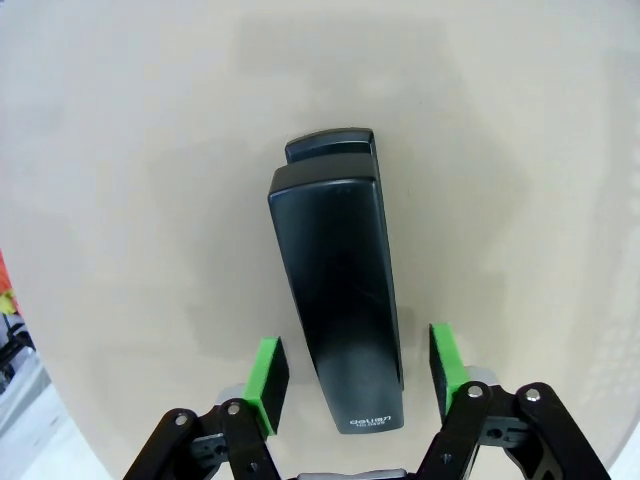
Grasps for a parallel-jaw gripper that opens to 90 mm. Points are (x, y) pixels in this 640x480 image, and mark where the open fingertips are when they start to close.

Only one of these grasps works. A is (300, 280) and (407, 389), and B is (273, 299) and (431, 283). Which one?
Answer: B

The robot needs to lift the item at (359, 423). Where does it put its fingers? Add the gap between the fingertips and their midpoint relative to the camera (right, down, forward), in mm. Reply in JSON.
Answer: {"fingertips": [[285, 310], [422, 292]], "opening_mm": 51, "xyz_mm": [11, 20, 130]}

